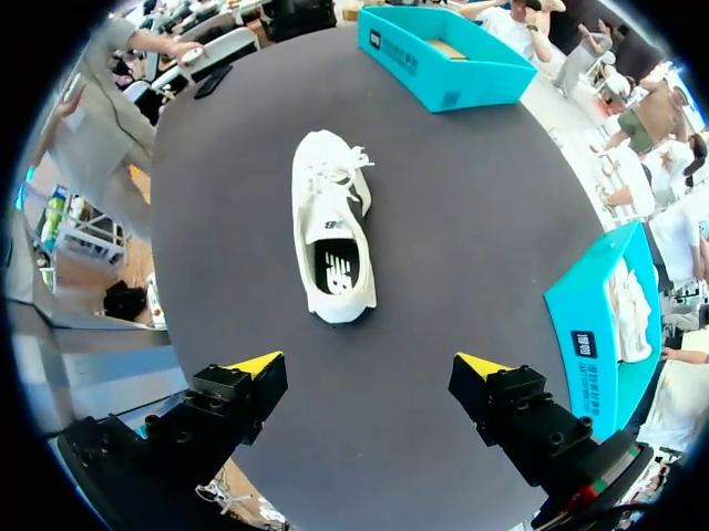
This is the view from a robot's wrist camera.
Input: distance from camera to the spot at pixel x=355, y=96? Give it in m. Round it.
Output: 0.39
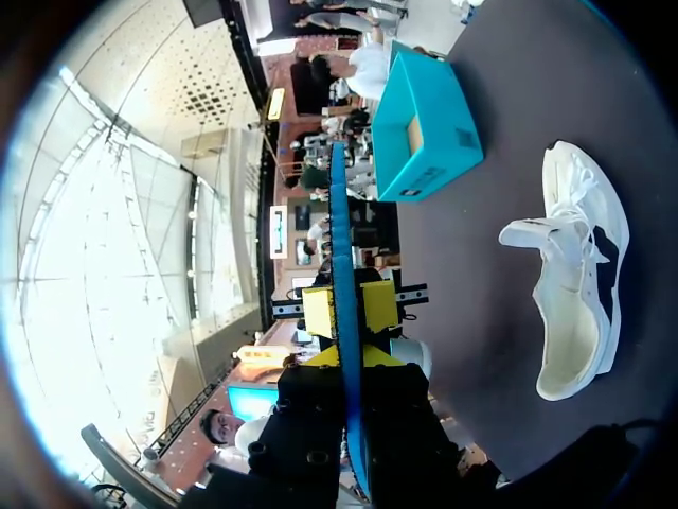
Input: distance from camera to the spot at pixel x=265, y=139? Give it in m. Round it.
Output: 6.36
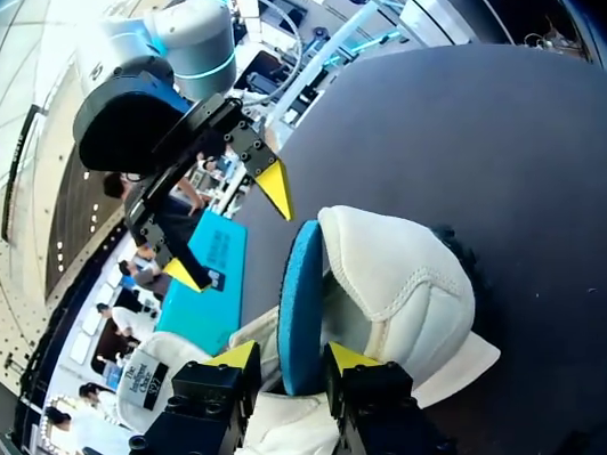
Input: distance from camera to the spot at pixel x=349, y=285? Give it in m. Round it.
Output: 0.08
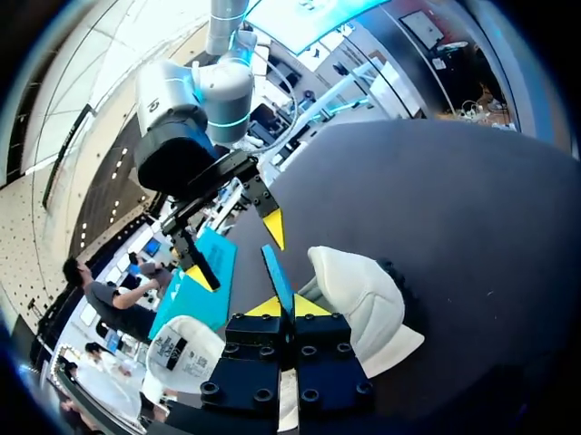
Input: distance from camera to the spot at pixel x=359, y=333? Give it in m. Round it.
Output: 0.10
